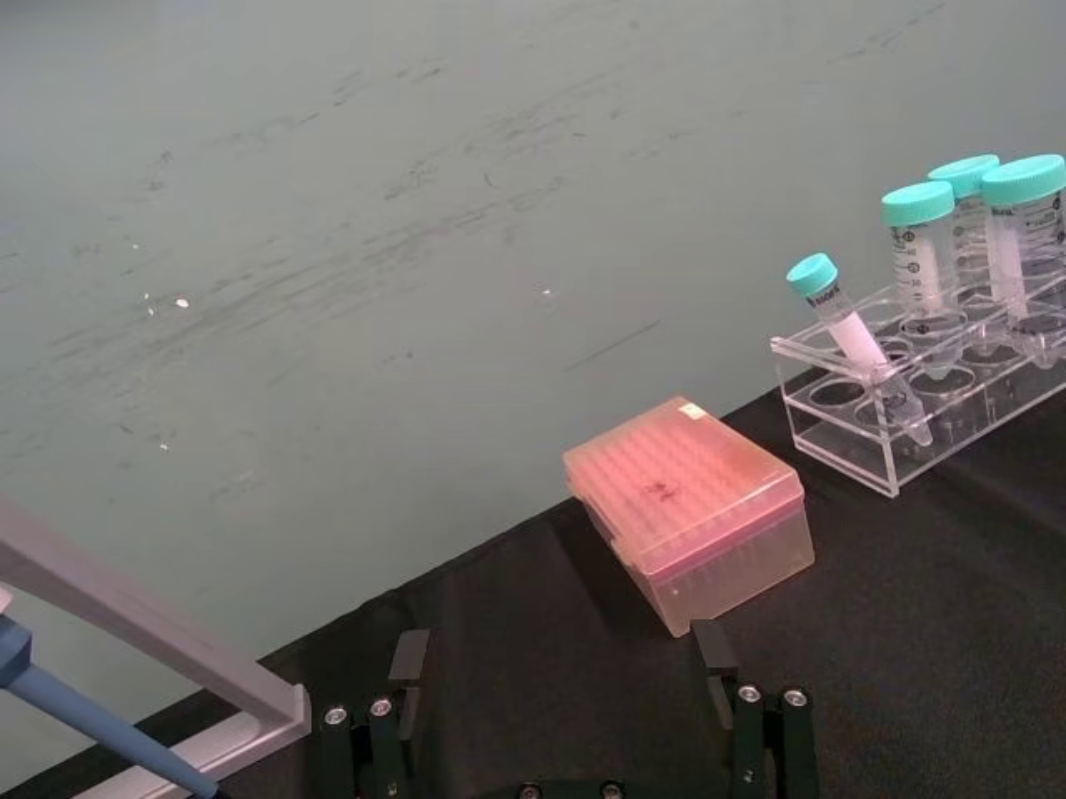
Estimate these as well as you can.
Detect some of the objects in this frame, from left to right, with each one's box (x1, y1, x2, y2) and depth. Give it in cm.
1. white plastic stand: [0, 498, 311, 799]; 26.0 cm
2. pink pipette tip box: [565, 398, 814, 636]; 29.4 cm
3. clear acrylic tube rack: [771, 275, 1066, 496]; 34.9 cm

